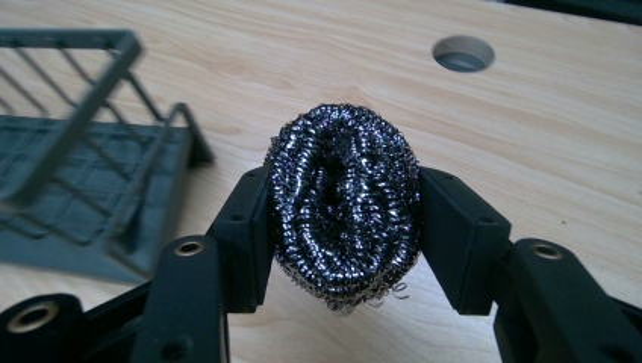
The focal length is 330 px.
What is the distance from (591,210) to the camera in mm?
189

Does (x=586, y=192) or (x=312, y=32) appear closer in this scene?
(x=586, y=192)

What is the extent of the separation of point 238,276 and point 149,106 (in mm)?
144

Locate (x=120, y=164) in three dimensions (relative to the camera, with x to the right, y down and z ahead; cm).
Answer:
(-11.7, -1.1, 19.2)

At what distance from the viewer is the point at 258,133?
9.61 inches

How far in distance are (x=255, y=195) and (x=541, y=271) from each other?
6.5cm

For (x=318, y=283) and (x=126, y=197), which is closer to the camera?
(x=318, y=283)

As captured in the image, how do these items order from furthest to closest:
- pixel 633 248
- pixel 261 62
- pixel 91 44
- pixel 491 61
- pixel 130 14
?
pixel 130 14
pixel 261 62
pixel 491 61
pixel 633 248
pixel 91 44

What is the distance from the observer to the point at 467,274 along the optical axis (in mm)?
76

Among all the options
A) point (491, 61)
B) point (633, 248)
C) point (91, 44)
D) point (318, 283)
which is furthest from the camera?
point (491, 61)

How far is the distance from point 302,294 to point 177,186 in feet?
0.315

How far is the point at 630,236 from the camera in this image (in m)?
0.179

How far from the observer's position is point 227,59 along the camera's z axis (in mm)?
296

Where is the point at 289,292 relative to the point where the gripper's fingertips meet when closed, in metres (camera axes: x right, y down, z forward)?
(-0.025, 0.052, 0.067)

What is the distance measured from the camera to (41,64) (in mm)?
325

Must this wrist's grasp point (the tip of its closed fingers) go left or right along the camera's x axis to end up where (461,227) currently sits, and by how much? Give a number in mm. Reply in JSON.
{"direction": "right", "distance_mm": 24}

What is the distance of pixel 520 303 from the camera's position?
66 mm

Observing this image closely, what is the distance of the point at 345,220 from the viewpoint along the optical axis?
90 mm

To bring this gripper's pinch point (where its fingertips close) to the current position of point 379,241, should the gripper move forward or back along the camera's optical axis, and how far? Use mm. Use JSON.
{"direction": "back", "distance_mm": 25}

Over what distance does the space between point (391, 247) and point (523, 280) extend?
0.032 metres

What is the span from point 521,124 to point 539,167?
0.036 meters

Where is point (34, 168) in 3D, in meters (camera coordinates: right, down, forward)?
(-0.096, -0.005, 0.109)

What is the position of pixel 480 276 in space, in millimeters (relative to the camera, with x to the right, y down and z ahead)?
(38, 22, 76)

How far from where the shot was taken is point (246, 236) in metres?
0.074

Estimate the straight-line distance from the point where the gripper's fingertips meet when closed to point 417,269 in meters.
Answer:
0.090

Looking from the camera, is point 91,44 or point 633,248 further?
point 633,248

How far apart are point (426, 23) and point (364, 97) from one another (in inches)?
4.25
